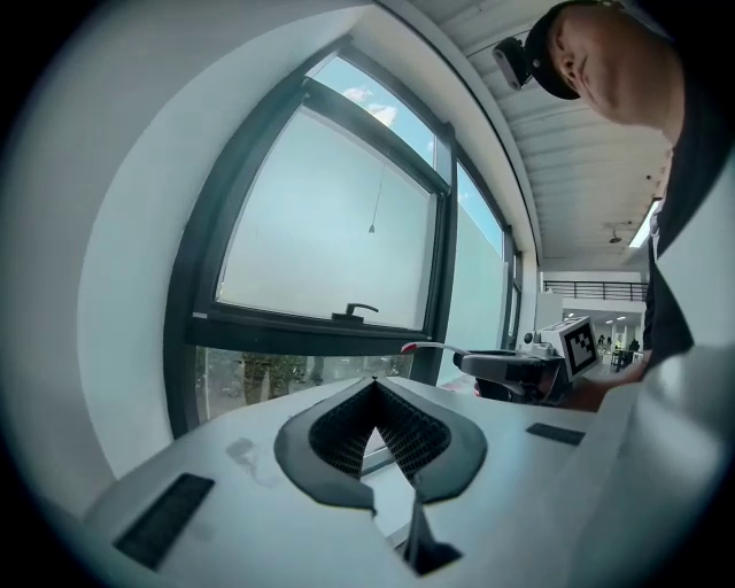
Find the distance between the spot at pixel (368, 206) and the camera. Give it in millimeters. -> 646
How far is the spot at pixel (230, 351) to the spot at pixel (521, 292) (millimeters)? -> 3591
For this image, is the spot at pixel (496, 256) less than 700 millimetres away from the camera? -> no
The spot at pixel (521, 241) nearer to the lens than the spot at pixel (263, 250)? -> no
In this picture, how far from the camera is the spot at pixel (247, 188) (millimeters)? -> 351
